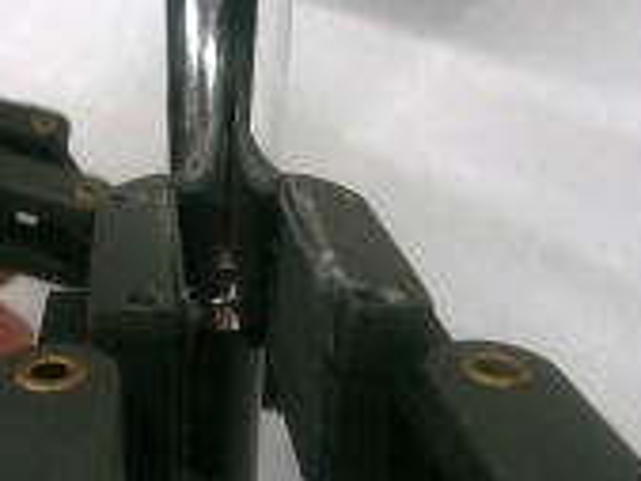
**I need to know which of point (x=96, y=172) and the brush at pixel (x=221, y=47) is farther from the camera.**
point (x=96, y=172)

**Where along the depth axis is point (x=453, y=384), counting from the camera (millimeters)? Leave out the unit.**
68

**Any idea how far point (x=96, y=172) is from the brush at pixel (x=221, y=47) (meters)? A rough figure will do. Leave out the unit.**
0.21

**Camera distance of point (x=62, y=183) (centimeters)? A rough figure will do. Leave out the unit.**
14

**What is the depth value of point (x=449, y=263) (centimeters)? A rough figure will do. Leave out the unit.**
20

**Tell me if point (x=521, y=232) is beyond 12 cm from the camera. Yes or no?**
Yes.

